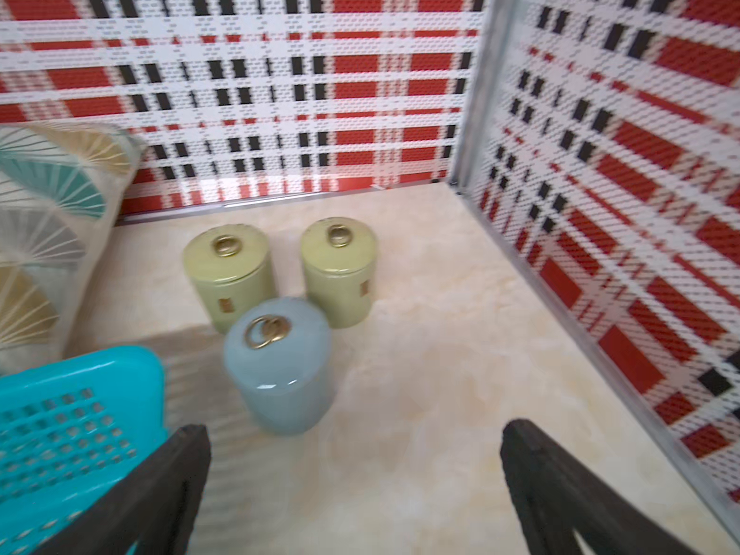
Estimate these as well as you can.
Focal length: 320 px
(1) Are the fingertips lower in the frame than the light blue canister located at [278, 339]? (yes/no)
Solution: Yes.
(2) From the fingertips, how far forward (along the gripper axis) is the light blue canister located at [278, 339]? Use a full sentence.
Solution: Looking down the gripper's axis, the fingertips are behind the light blue canister located at [278, 339] by 5.1in.
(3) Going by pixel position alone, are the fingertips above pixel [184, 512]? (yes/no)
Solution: Yes.
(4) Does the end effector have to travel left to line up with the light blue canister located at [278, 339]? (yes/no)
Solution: yes
